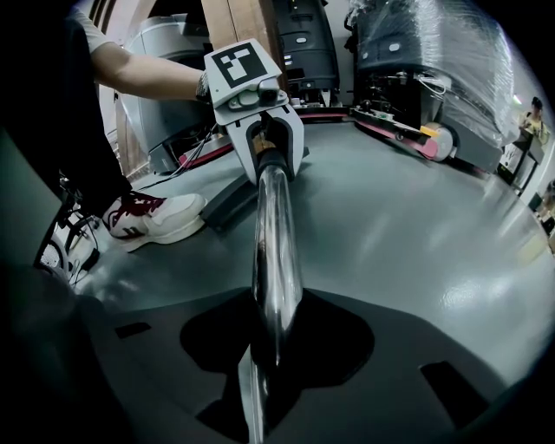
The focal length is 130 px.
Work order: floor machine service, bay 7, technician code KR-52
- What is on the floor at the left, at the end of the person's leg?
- A sneaker
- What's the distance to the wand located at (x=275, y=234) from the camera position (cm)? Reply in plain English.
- I'd say 10.3 centimeters.
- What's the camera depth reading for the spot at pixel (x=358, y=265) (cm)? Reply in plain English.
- That's 13.8 centimeters.
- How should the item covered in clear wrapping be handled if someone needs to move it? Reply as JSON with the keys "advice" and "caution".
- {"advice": "Move it slowly, holding a solid part of its body", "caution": "Avoid pulling on the loose wrapping or the cables"}
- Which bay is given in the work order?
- Bay 7
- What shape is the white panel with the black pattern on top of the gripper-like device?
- It is roughly square.
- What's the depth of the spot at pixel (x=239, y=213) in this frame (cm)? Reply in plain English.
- I'd estimate 23.2 centimeters.
